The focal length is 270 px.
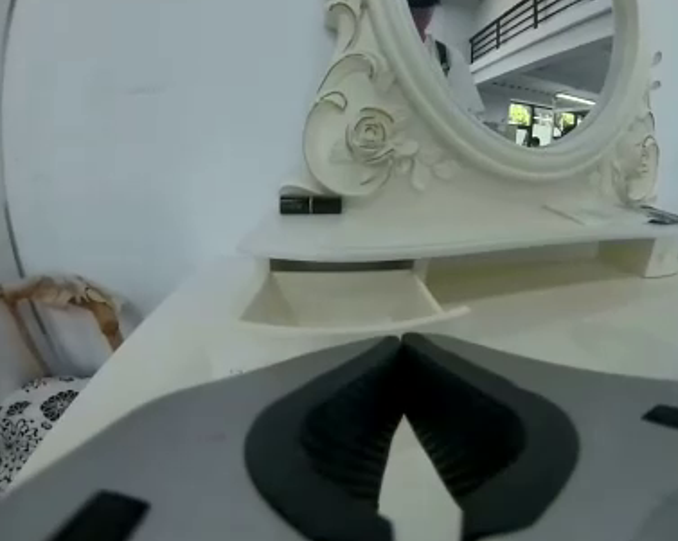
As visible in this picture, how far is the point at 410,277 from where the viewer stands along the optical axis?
26.2cm

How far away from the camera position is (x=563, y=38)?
1.85m

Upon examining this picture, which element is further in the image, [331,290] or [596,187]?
[596,187]

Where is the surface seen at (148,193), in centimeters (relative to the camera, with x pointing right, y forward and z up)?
(-29.2, 37.4, 9.9)

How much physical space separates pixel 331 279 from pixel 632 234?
15.28 inches

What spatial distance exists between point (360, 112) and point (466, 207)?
0.19 meters

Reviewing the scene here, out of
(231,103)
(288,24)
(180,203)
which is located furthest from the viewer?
(180,203)

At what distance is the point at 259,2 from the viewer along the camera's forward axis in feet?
0.78

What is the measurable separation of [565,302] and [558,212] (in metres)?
0.13

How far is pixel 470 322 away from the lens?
0.27 meters

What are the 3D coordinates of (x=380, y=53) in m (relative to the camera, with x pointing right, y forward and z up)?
(0.038, 0.246, 0.250)

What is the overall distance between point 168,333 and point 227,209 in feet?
0.59

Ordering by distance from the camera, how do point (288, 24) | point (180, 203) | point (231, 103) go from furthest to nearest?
point (180, 203), point (231, 103), point (288, 24)

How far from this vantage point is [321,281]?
10.33 inches

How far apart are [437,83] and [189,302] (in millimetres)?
390

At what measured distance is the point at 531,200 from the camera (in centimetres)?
32.7

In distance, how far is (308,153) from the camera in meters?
0.31

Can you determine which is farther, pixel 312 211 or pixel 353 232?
pixel 312 211

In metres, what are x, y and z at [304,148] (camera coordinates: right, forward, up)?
(-0.045, 0.306, 0.144)

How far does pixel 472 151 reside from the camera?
29.0 cm

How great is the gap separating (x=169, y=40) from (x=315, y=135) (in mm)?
258

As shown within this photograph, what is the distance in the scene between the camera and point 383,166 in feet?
1.03

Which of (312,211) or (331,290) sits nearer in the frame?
(331,290)
